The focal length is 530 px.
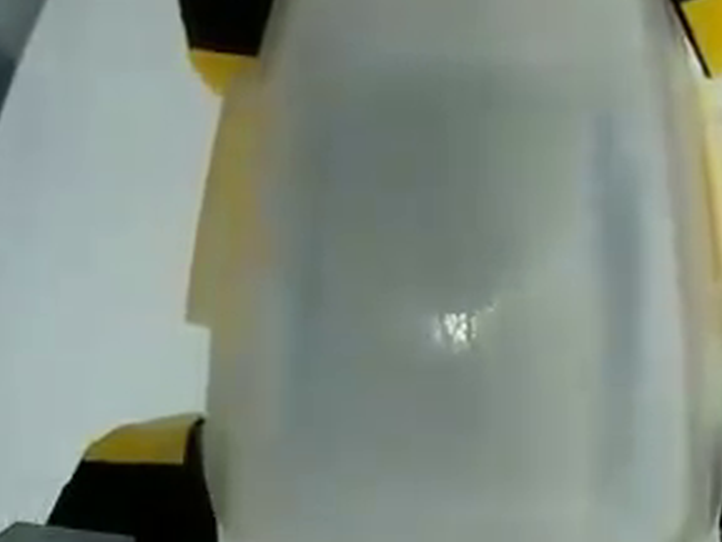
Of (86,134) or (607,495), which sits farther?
(86,134)

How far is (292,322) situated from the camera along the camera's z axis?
0.134 m

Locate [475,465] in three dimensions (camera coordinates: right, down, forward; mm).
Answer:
(26, 49, 123)

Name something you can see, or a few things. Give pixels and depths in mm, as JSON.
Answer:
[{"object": "container", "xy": [457, 279], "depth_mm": 133}]

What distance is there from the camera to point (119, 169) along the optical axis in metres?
0.202

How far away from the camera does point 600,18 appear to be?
134 millimetres

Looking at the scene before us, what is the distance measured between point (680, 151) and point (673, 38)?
37 millimetres

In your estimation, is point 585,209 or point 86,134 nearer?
point 585,209

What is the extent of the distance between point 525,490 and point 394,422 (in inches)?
1.43

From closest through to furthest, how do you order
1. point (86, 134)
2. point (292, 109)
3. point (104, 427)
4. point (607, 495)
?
point (607, 495), point (292, 109), point (104, 427), point (86, 134)

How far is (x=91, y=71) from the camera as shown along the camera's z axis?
21.5 centimetres

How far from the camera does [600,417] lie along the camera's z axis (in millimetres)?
121

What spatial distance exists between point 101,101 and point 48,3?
0.094 m

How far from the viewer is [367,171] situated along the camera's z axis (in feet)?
0.456

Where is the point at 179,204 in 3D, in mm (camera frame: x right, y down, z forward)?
(-70, -23, 194)

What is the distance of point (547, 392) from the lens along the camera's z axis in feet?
0.408

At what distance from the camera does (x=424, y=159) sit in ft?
0.454

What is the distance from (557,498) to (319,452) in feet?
0.194
